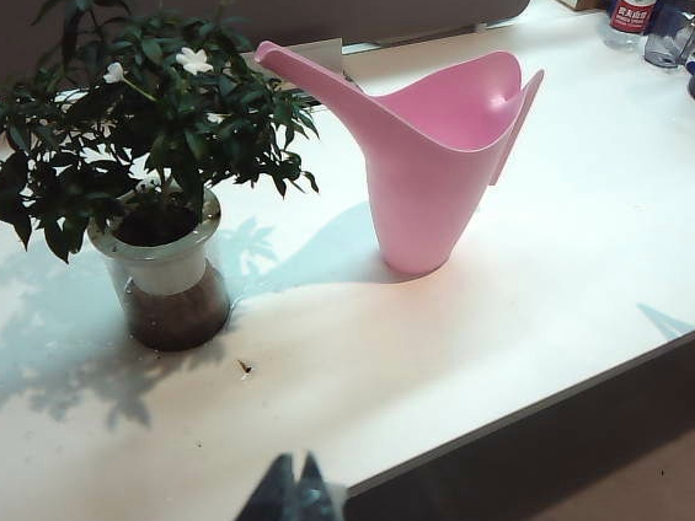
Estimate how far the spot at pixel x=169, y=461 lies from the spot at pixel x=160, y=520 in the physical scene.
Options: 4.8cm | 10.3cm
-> 4.8cm
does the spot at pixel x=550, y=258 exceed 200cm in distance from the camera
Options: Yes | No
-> No
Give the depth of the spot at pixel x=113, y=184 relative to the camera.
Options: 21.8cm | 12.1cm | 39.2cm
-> 39.2cm
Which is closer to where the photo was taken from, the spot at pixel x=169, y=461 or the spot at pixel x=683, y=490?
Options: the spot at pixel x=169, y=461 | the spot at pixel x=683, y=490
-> the spot at pixel x=169, y=461
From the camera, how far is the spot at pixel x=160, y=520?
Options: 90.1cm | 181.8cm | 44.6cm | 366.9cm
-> 44.6cm
